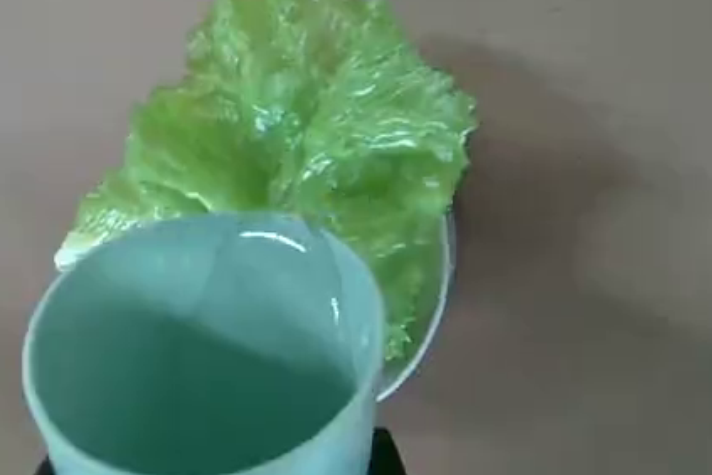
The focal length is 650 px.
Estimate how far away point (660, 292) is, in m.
0.202
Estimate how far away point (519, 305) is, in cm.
22.6
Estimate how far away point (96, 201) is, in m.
0.239
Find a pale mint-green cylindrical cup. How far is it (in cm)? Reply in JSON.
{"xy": [206, 352], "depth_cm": 15.7}
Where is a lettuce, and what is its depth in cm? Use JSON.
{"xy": [307, 108], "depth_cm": 20.6}
